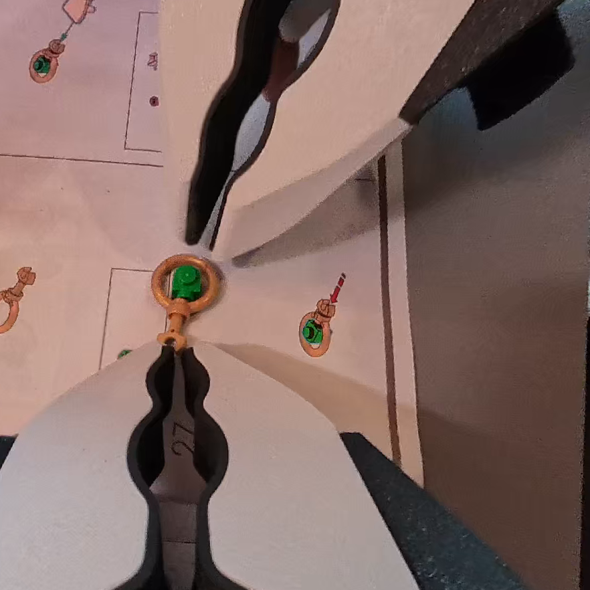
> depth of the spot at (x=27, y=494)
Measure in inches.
2.9 inches
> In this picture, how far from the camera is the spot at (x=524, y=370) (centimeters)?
16.7 centimeters
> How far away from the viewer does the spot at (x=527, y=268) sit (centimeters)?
18.2 centimeters
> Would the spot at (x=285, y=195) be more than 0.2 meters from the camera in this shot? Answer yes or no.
No
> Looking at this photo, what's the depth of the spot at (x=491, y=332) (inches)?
6.7 inches
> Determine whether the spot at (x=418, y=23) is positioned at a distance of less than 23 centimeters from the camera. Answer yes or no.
Yes
